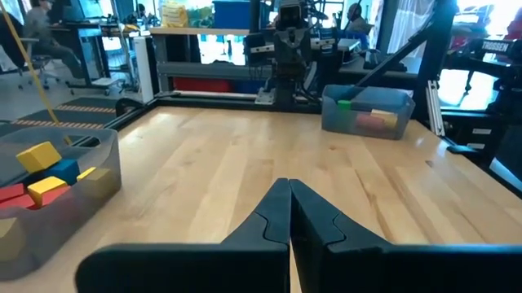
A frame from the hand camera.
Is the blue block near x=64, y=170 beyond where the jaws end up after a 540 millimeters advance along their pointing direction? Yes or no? No
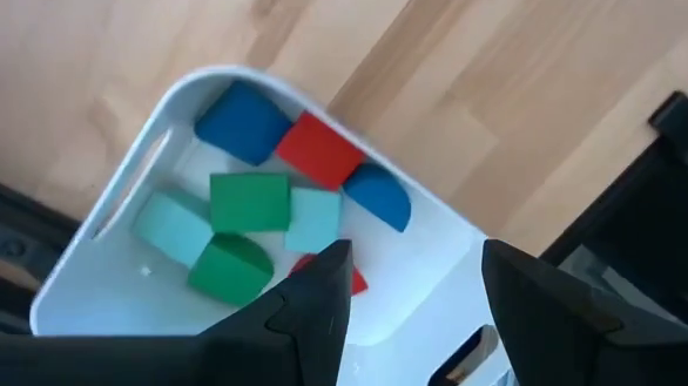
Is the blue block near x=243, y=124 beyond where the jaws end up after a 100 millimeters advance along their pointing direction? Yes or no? No
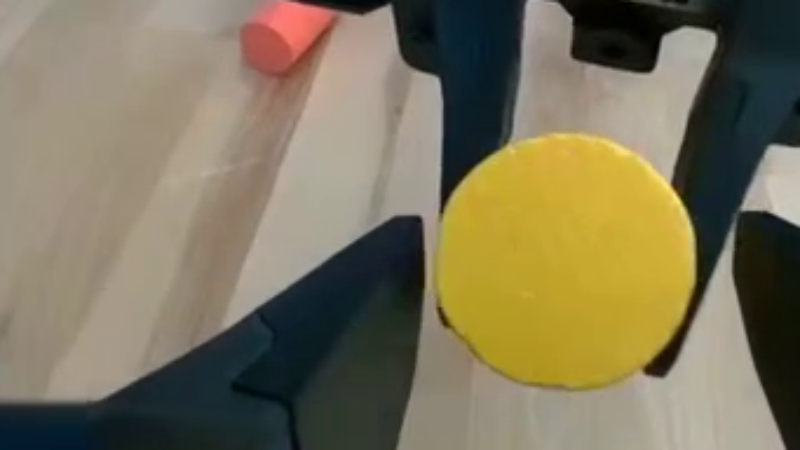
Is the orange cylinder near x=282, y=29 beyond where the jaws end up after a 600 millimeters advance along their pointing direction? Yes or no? No
